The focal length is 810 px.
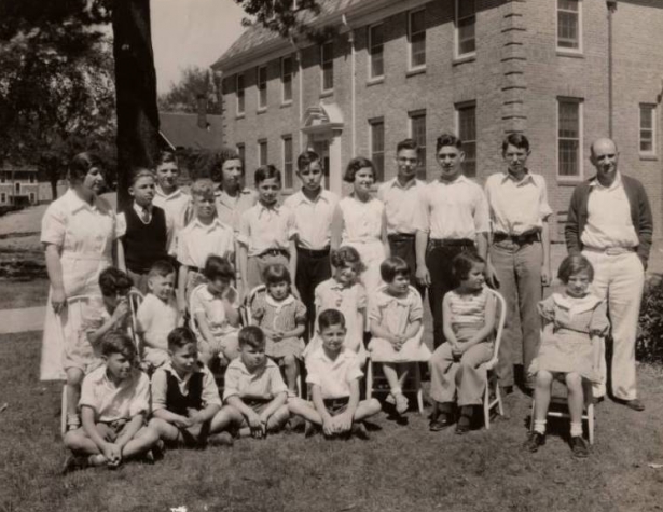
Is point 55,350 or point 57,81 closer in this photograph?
point 55,350

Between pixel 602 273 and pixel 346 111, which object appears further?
pixel 346 111

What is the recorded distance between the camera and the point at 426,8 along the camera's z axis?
24127 millimetres

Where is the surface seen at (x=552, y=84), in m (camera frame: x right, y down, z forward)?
(5.78, -4.48, 21.27)

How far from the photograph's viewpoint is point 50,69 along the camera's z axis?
72.2ft

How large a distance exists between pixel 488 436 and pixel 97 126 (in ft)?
99.1

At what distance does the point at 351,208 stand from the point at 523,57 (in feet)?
50.0

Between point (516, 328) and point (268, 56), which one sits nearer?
point (516, 328)

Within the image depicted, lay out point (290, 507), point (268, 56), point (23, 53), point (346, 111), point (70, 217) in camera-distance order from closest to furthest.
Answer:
1. point (290, 507)
2. point (70, 217)
3. point (23, 53)
4. point (346, 111)
5. point (268, 56)

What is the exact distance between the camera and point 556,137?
21.5 metres

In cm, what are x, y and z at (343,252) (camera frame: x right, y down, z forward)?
(10, -3, 663)

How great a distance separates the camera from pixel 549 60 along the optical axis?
69.6 feet

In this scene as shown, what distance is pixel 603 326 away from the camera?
591 centimetres

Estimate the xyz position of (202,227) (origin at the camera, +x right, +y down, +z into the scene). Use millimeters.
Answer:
(-1115, -241, 7005)

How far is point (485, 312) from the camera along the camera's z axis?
6.30 m

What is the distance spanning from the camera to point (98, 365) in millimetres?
5800

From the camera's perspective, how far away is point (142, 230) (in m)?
6.71

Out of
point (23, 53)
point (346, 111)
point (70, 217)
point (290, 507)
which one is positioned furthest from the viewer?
point (346, 111)

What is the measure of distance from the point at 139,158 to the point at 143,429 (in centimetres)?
736

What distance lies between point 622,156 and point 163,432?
19.9 meters

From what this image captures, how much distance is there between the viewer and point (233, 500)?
4772 millimetres

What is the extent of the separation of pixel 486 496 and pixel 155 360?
2774 millimetres

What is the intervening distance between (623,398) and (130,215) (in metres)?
4.34
